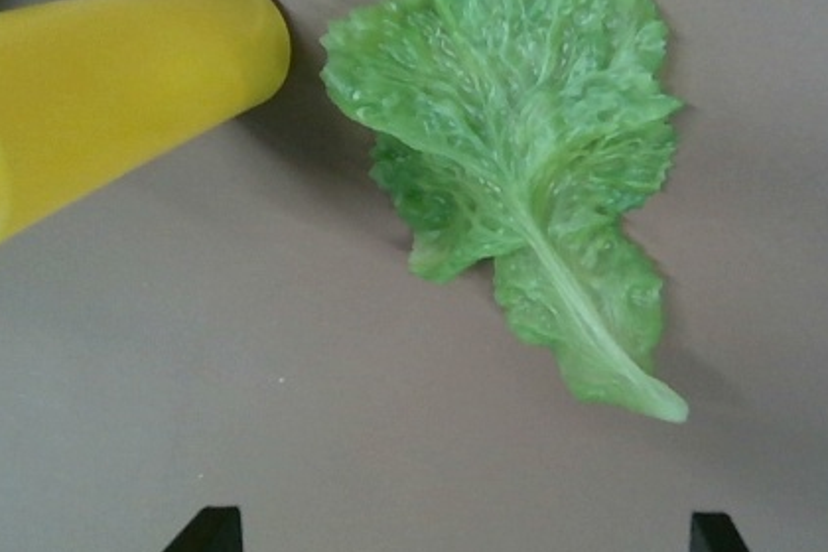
Counting the yellow mustard bottle at <20, 109> and the green lettuce leaf, how many lie further left in the image than the green lettuce leaf: none or one?
A. none
B. one
Answer: B
After swapping the yellow mustard bottle at <20, 109> with the green lettuce leaf, is the yellow mustard bottle at <20, 109> on the right or left side of the green lettuce leaf, as seen by the camera?
A. left
B. right
Answer: B
Considering only the green lettuce leaf and the yellow mustard bottle at <20, 109>, is the yellow mustard bottle at <20, 109> in the foreground or the background?
A. the background
B. the foreground
Answer: B
Suppose the yellow mustard bottle at <20, 109> and the green lettuce leaf were aligned directly in front of the lens, one behind the other. Which would hide the other, the yellow mustard bottle at <20, 109> or the green lettuce leaf?
A. the yellow mustard bottle
B. the green lettuce leaf
Answer: A
